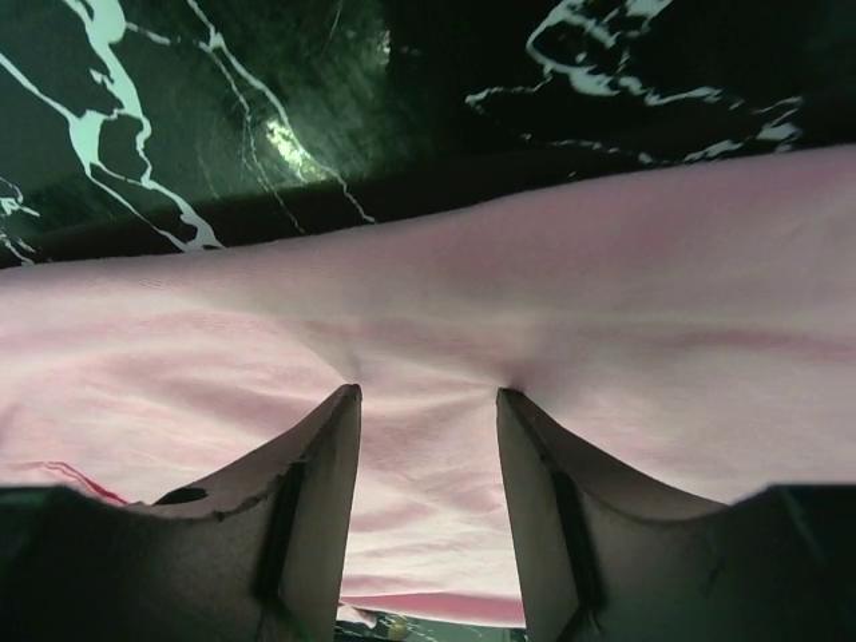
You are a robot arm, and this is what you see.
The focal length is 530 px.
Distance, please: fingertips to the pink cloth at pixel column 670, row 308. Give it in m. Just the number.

0.069

